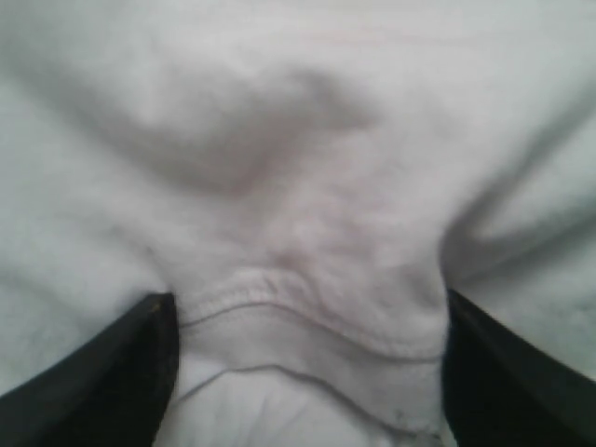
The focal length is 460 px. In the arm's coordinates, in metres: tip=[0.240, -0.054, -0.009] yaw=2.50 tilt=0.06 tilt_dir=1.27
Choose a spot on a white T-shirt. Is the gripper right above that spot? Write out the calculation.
White T-shirt: at (301, 167)
Where the gripper would land: (302, 324)
Gap right in the picture ≈ -0.002 m
Gap up in the picture ≈ 0.042 m
Picture right, in the arm's axes = (cos(yaw), sin(yaw)) = (cos(2.50), sin(2.50)) = (-0.801, 0.598)
Picture up, in the arm's axes = (-sin(yaw), cos(yaw)) = (-0.598, -0.801)
Move = gap right × picture right + gap up × picture up = -0.002 × (-0.801, 0.598) + 0.042 × (-0.598, -0.801) = (-0.024, -0.035) m
Target = tip + move = (0.240, -0.054) + (-0.024, -0.035) = (0.216, -0.089) m
Distance to move = √((-0.024)² + (-0.035)²) = 0.042 m
Lined up (within 0.02 m)? 0.042 ≥ 0.02, so no
